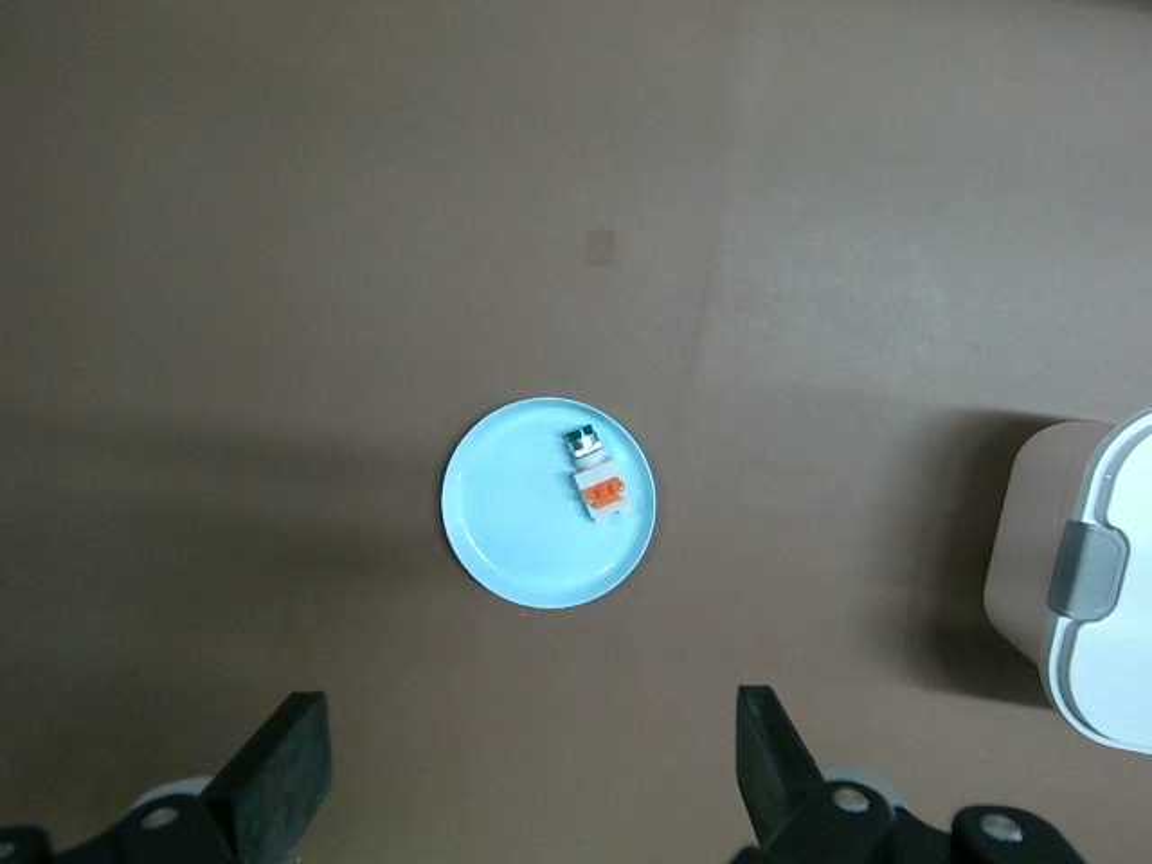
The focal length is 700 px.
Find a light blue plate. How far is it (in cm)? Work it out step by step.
Position in the image: (522, 530)
Edges: (441, 503), (654, 503)
Size in the image = 654 - 441 = 213 px
Real size: about 18.4 cm
Distance from the camera = focal length * real size / size in the image = 700 * 18.4 / 213 = 60.5 cm
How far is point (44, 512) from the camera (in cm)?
62.9
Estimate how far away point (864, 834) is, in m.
0.10
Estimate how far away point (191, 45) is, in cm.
57.8
